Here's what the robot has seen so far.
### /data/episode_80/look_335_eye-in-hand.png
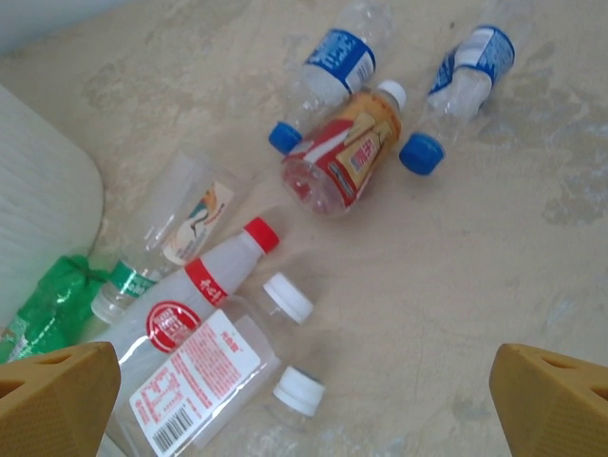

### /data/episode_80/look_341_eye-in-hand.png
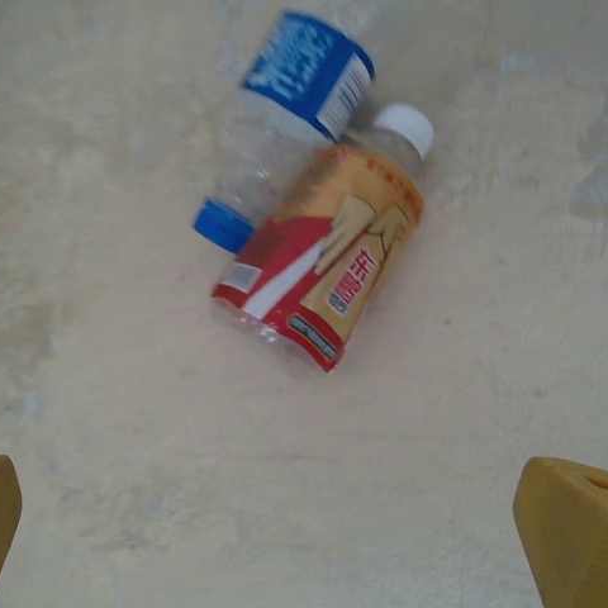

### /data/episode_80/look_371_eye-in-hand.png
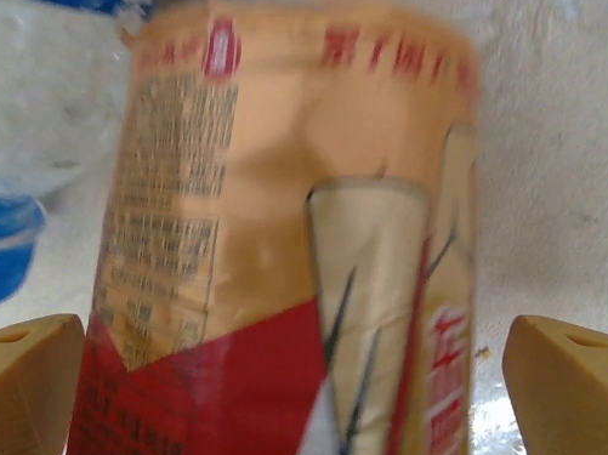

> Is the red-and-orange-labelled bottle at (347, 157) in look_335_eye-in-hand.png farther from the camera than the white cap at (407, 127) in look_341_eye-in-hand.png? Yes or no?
Yes
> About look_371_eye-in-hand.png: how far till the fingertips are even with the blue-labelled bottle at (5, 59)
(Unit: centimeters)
0.8 centimetres
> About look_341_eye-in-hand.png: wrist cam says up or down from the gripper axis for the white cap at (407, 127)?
Up
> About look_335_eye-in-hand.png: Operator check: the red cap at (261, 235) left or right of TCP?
Left
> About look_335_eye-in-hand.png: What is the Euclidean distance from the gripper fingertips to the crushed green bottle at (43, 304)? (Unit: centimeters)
32.2 centimetres
